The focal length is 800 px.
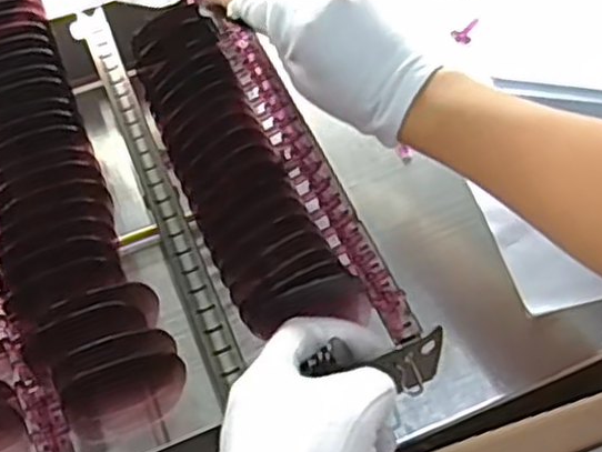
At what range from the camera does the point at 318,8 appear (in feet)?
1.392

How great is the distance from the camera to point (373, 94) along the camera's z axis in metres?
0.437

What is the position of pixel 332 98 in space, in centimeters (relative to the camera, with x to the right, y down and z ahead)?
(1.7, -7.1, 44.4)

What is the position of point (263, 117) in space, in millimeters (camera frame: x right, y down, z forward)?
(-21, -62, 454)

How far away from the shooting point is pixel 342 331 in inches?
14.53

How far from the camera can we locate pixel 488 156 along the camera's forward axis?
1.333ft

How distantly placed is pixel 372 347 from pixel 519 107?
13.8cm

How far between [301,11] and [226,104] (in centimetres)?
6.5

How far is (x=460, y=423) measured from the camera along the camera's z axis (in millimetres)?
437

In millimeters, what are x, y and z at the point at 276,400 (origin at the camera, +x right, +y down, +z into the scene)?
(-10, 71, 331)

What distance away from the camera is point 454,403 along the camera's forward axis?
44.0 cm

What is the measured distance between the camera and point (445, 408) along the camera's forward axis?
1.441ft

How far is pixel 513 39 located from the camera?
1.877ft

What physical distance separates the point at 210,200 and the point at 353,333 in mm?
107

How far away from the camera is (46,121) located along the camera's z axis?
0.420m
